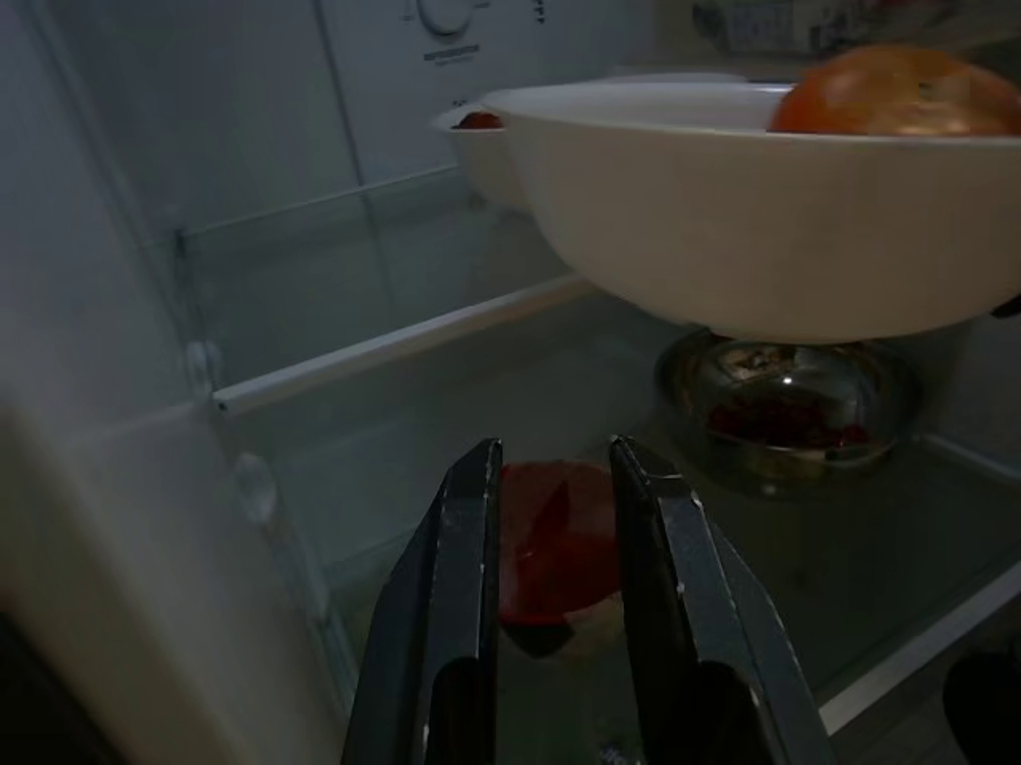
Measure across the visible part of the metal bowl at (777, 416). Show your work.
Physical size: about 15.5 cm
Opposite edges: (663, 408), (911, 427)
Apparent size = sqrt((911 - 663)^2 + (427 - 408)^2) = 249 px
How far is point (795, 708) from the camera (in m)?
0.062
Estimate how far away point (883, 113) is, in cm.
18.2
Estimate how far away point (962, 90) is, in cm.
18.1
